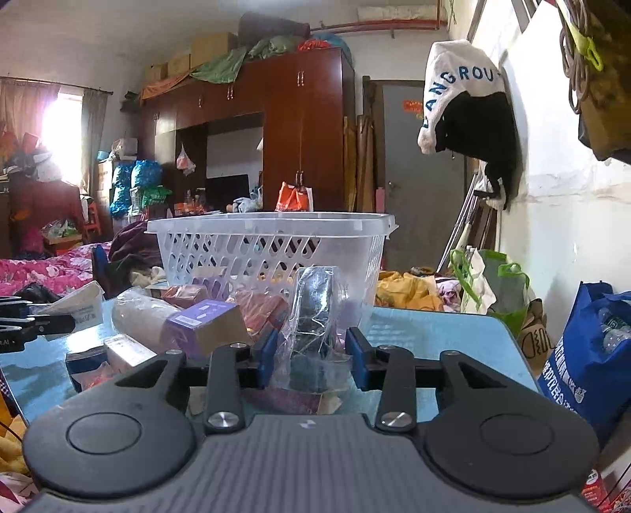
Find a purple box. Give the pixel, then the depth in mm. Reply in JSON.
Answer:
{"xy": [201, 324], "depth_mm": 168}

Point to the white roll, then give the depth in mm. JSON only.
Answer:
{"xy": [138, 315], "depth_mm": 206}

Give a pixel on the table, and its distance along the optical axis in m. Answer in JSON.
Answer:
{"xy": [434, 327], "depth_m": 0.324}

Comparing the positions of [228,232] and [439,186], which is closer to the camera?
[228,232]

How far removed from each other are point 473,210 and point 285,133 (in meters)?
1.752

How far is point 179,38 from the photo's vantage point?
262.2 centimetres

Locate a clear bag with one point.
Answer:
[313, 315]

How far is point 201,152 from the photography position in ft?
10.721

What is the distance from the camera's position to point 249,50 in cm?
241.0

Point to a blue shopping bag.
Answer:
[587,355]

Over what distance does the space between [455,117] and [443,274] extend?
1014 millimetres

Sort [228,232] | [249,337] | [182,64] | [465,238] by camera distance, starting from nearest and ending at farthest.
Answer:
1. [249,337]
2. [228,232]
3. [465,238]
4. [182,64]

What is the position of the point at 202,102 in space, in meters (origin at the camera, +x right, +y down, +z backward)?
(-1.202, -1.763, -2.708)

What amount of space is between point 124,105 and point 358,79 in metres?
3.140

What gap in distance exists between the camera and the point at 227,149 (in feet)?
10.492

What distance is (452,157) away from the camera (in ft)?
7.782

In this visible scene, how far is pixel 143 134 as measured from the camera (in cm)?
308.0

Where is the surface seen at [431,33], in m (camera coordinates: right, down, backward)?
(1.267, -2.447, -2.214)

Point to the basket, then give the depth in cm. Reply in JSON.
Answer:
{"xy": [271, 248], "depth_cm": 26.0}

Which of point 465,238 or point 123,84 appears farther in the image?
point 123,84

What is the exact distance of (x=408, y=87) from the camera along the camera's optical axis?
2.334 metres

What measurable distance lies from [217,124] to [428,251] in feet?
8.429

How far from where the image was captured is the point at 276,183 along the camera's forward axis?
2.623m
